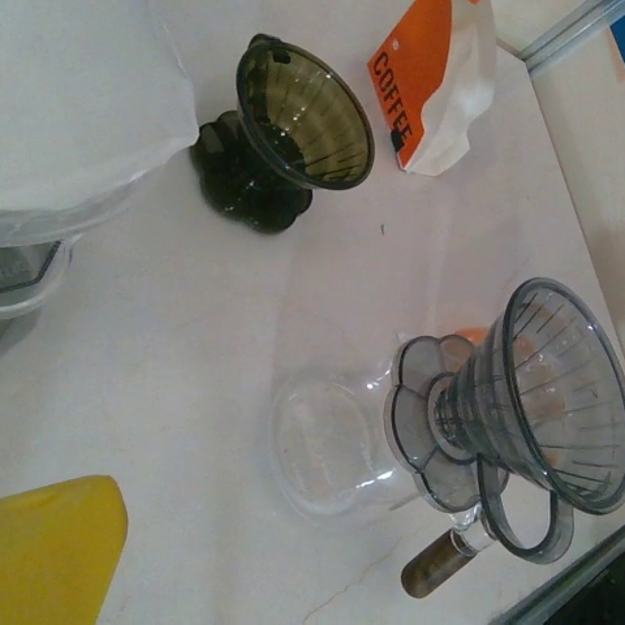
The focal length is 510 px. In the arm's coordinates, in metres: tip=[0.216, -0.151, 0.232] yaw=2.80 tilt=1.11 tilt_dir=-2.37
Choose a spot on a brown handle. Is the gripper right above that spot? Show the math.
Brown handle: pixel (447, 554)
Where the gripper would land: (75, 547)
Gap right in the image ≈ 0.177 m
Gap up in the image ≈ -0.001 m
Image right, in the arm's axes = (cos(yaw), sin(yaw)) = (cos(2.80), sin(2.80)) = (-0.942, 0.335)
Image up, in the arm's axes = (-sin(yaw), cos(yaw)) = (-0.335, -0.942)
Move = gap right × image right + gap up × image up = 0.177 × (-0.942, 0.335) + (-0.001) × (-0.335, -0.942) = (-0.166, 0.060) m
Target = tip + move = (0.216, -0.151) + (-0.166, 0.060) = (0.050, -0.091) m
Length of the move = √((-0.166)² + 0.060²) = 0.177 m
Lined up (within 0.02 m)? 0.177 ≥ 0.02, so no
